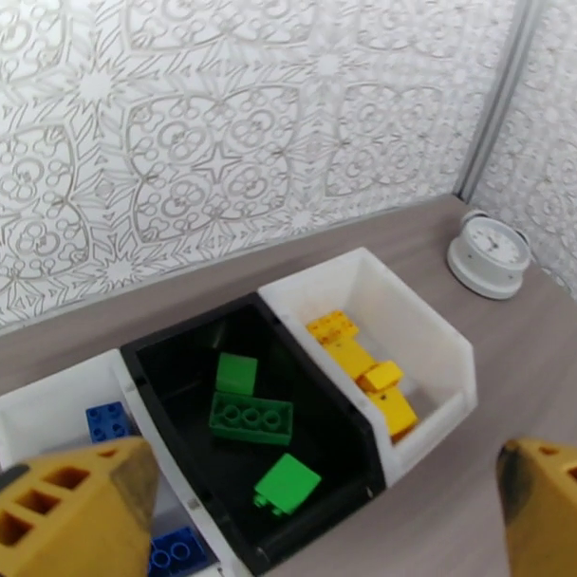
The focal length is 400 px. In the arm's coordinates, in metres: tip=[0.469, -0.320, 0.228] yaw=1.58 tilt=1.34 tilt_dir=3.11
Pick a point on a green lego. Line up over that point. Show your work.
Green lego: pixel (288, 483)
Spot straight below the gripper: (270, 554)
Offset right in the picture ≈ 0.011 m
Offset up in the picture ≈ 0.056 m
Picture right, in the arm's axes = (cos(yaw), sin(yaw)) = (cos(1.58), sin(1.58)) = (-0.009, 1.000)
Picture up, in the arm's axes = (-sin(yaw), cos(yaw)) = (-1.000, -0.009)
Move = offset right * picture right + offset up * picture up = 0.011 * (-0.009, 1.000) + 0.056 * (-1.000, -0.009) = (-0.056, 0.010) m
Target = tip + move = (0.469, -0.320) + (-0.056, 0.010) = (0.413, -0.310) m
Distance to move = sqrt((-0.056)^2 + 0.010^2) = 0.057 m
Lined up before the move (within 0.02 m)? 0.057 >= 0.02, so no
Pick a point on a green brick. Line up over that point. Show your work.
Green brick: pixel (235, 371)
Spot straight below the gripper: (270, 554)
Offset right in the picture ≈ -0.037 m
Offset up in the picture ≈ 0.148 m
Picture right, in the arm's axes = (cos(yaw), sin(yaw)) = (cos(1.58), sin(1.58)) = (-0.009, 1.000)
Picture up, in the arm's axes = (-sin(yaw), cos(yaw)) = (-1.000, -0.009)
Move = offset right * picture right + offset up * picture up = -0.037 * (-0.009, 1.000) + 0.148 * (-1.000, -0.009) = (-0.148, -0.038) m
Target = tip + move = (0.469, -0.320) + (-0.148, -0.038) = (0.321, -0.358) m
Distance to move = sqrt((-0.148)^2 + (-0.038)^2) = 0.153 m
Lined up before the move (within 0.02 m)? 0.153 >= 0.02, so no
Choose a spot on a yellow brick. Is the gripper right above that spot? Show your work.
Yellow brick: pixel (346, 351)
Spot straight below the gripper: (270, 554)
Offset right in the picture ≈ 0.056 m
Offset up in the picture ≈ 0.180 m
Picture right, in the arm's axes = (cos(yaw), sin(yaw)) = (cos(1.58), sin(1.58)) = (-0.009, 1.000)
Picture up, in the arm's axes = (-sin(yaw), cos(yaw)) = (-1.000, -0.009)
Move = offset right * picture right + offset up * picture up = 0.056 * (-0.009, 1.000) + 0.180 * (-1.000, -0.009) = (-0.181, 0.054) m
Target = tip + move = (0.469, -0.320) + (-0.181, 0.054) = (0.288, -0.266) m
Distance to move = sqrt((-0.181)^2 + 0.054^2) = 0.189 m
Lined up (within 0.02 m)? 0.189 >= 0.02, so no
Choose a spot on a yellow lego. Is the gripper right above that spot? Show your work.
Yellow lego: pixel (330, 327)
Spot straight below the gripper: (270, 554)
Offset right in the picture ≈ 0.047 m
Offset up in the picture ≈ 0.223 m
Picture right, in the arm's axes = (cos(yaw), sin(yaw)) = (cos(1.58), sin(1.58)) = (-0.009, 1.000)
Picture up, in the arm's axes = (-sin(yaw), cos(yaw)) = (-1.000, -0.009)
Move = offset right * picture right + offset up * picture up = 0.047 * (-0.009, 1.000) + 0.223 * (-1.000, -0.009) = (-0.223, 0.045) m
Target = tip + move = (0.469, -0.320) + (-0.223, 0.045) = (0.246, -0.275) m
Distance to move = sqrt((-0.223)^2 + 0.045^2) = 0.227 m
Lined up (within 0.02 m)? 0.227 >= 0.02, so no
